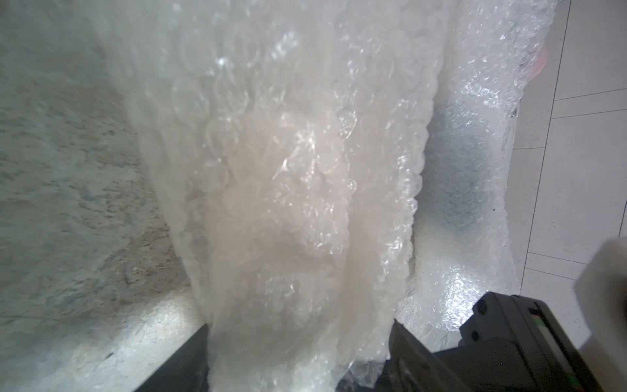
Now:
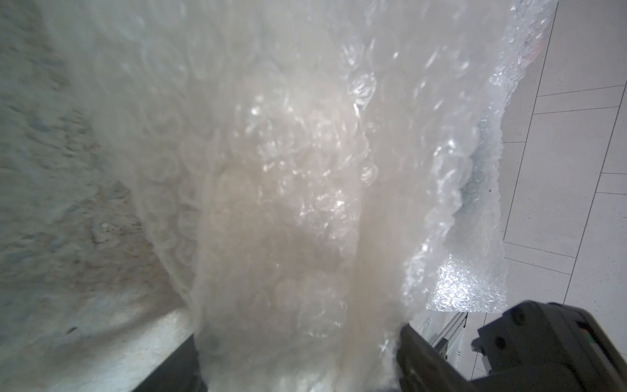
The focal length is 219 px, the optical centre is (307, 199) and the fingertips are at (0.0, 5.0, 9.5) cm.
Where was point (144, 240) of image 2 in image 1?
[166, 277]
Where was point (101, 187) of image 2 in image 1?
[132, 238]
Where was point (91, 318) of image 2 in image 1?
[124, 345]
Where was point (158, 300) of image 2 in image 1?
[178, 328]
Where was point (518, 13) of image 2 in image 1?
[509, 41]
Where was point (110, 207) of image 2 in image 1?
[139, 253]
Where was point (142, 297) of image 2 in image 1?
[164, 326]
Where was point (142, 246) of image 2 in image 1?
[164, 283]
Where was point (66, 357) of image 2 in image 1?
[105, 378]
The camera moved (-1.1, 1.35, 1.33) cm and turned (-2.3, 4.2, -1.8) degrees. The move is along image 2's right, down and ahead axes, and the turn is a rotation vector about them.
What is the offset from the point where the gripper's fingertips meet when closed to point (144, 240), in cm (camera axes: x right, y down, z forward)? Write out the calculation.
In image 1: (166, 277)
Lens distortion: small, but non-square pixels can throw off triangulation
Depth by eye ≈ 8.6 cm
Right of the camera = (x - centre x) · depth / focal length = (144 - 307) · 8.6 / 219 = -6.4 cm
Down from the camera = (y - centre y) · depth / focal length = (240 - 199) · 8.6 / 219 = 1.6 cm
Offset = (right, down, depth) - fingertips = (-6.4, 1.6, 8.6) - (0.0, 5.0, 9.5) = (-6.4, -3.4, -0.9) cm
Between the fingers? no
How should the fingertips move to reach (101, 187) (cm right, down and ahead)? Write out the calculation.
In image 1: (132, 238)
Lens distortion: small, but non-square pixels can throw off triangulation
Depth by eye ≈ 7.5 cm
Right of the camera = (x - centre x) · depth / focal length = (101 - 307) · 7.5 / 219 = -7.1 cm
Down from the camera = (y - centre y) · depth / focal length = (187 - 199) · 7.5 / 219 = -0.4 cm
Offset = (right, down, depth) - fingertips = (-7.1, -0.4, 7.5) - (0.0, 5.0, 9.5) = (-7.1, -5.4, -2.0) cm
Between the fingers? no
